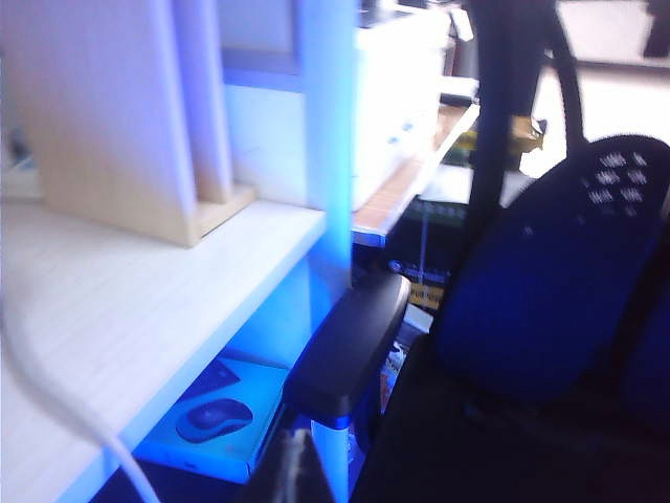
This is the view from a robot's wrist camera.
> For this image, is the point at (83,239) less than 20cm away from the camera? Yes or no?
no
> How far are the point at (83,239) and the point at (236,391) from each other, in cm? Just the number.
29.3
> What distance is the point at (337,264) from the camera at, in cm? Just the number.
58.7
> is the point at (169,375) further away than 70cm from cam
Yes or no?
no
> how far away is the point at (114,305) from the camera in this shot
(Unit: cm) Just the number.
40.3
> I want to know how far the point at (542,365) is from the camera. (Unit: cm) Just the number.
62.8
